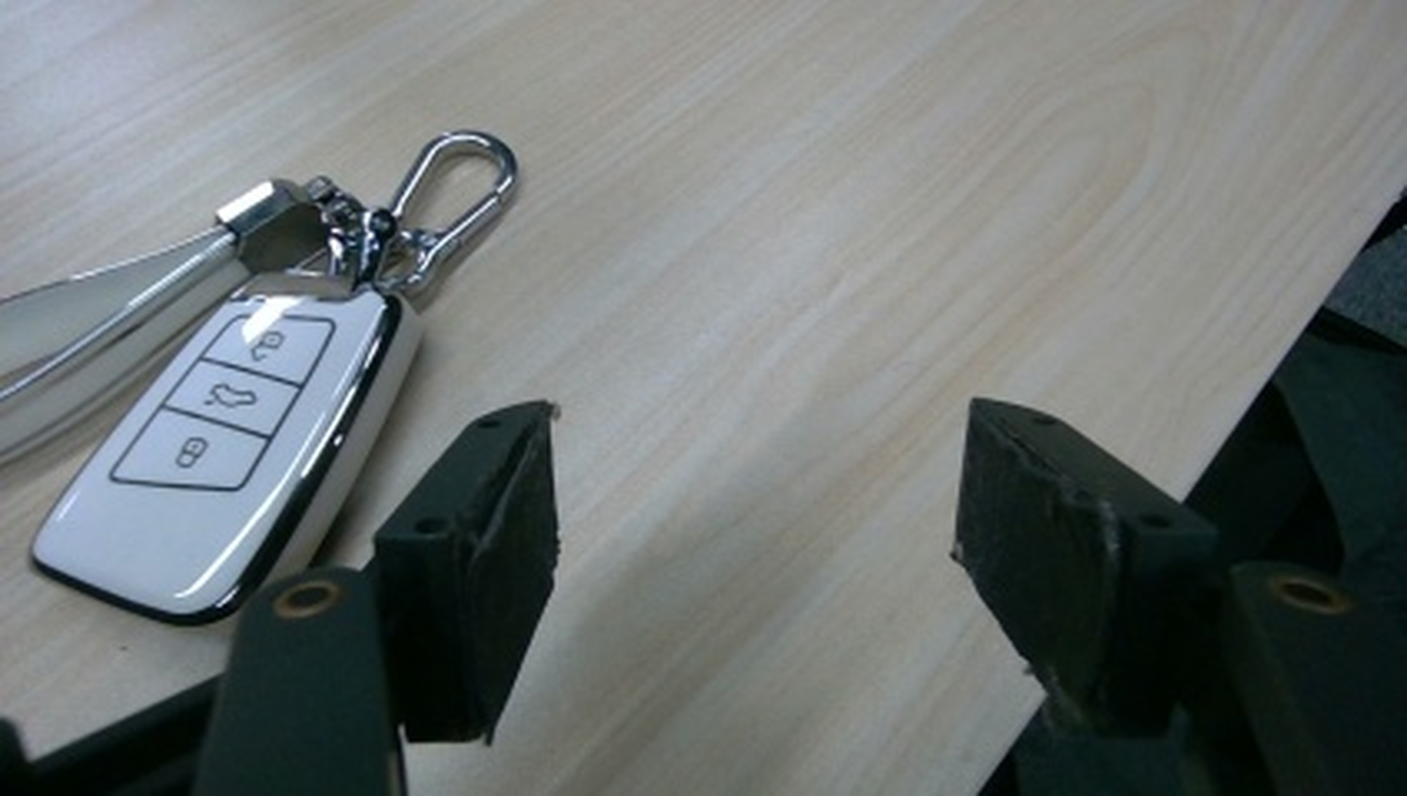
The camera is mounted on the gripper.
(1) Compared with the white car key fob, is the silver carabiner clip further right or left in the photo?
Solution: Right.
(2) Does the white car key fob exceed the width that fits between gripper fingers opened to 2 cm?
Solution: Yep.
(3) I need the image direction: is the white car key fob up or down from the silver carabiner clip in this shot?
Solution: Down.
